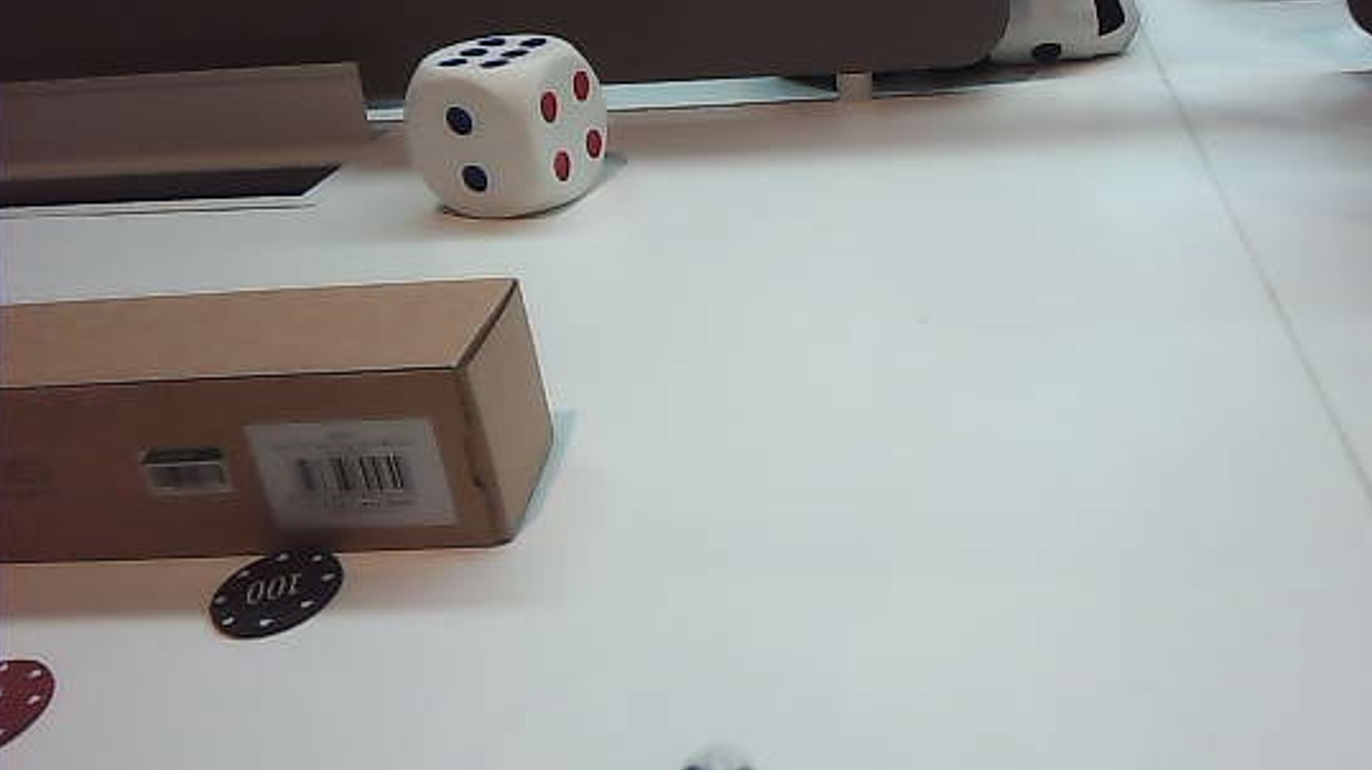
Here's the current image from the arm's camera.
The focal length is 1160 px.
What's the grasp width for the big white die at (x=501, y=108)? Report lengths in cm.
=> Best guess: 10.6 centimeters.
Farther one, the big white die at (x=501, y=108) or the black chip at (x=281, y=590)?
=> The big white die is more distant.
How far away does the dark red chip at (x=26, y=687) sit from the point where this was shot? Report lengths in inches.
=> About 13.2 inches from the camera.
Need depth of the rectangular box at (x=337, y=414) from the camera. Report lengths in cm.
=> I'd estimate 35.7 centimeters.
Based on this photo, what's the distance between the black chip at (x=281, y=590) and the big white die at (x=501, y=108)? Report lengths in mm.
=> Estimated: 305 millimeters.
